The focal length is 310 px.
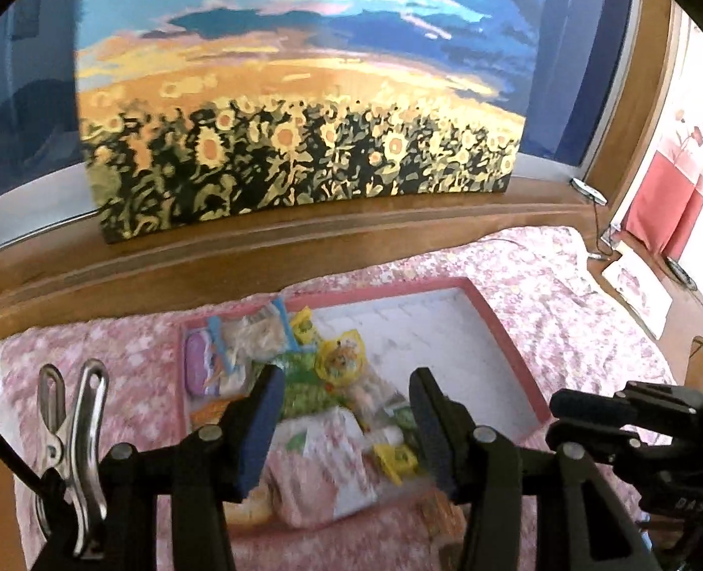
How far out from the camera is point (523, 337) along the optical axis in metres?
0.314

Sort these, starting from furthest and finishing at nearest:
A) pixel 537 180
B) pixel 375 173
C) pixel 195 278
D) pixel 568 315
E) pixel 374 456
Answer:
pixel 537 180 → pixel 568 315 → pixel 375 173 → pixel 195 278 → pixel 374 456

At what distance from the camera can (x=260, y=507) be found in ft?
0.489

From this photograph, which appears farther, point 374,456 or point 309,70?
point 309,70

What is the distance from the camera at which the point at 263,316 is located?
0.235 meters

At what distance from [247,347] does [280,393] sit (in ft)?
0.408

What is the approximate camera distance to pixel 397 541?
0.160 m

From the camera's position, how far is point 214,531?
0.042 m

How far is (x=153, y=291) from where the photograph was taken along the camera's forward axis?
0.222 m

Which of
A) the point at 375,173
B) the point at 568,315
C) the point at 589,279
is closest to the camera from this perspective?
the point at 375,173

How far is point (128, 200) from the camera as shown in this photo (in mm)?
194

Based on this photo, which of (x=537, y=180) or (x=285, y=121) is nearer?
(x=285, y=121)

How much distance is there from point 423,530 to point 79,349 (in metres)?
0.300

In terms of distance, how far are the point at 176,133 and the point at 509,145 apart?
0.395m

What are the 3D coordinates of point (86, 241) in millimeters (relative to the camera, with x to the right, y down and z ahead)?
(-241, -42, 206)

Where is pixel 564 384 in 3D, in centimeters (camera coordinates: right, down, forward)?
(23.7, 10.8, 27.4)

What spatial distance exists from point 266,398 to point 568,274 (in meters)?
0.495

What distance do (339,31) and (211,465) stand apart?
0.928 ft

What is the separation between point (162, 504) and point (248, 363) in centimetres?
12.9

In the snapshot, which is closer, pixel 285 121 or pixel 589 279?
pixel 285 121

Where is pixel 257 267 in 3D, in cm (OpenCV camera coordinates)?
(-8.1, -1.6, 26.0)

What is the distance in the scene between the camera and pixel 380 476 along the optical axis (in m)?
0.175

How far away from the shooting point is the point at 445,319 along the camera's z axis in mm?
305
